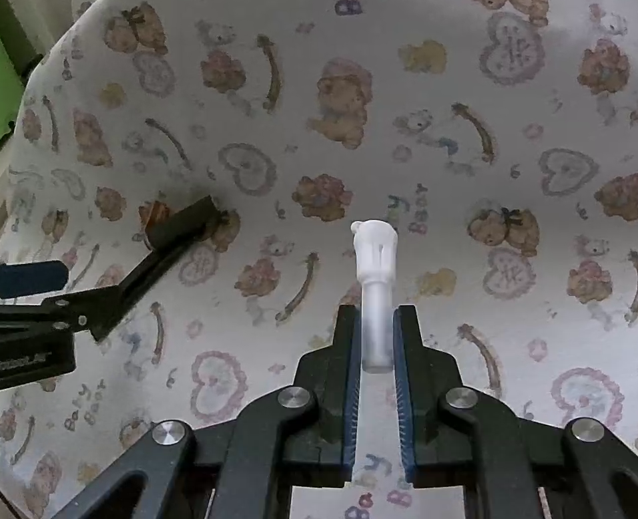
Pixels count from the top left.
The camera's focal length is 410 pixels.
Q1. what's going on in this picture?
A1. a black gripper has a small white plastic piece between its fingers, over a pale fabric printed with teddy bears and hearts, with another black gripper off to the left.

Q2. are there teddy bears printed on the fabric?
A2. yes, there are teddy bears all over it.

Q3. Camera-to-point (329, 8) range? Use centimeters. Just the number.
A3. 13.3

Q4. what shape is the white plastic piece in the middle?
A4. a narrow tube

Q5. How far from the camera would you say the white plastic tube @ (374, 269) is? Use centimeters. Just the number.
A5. 14.3

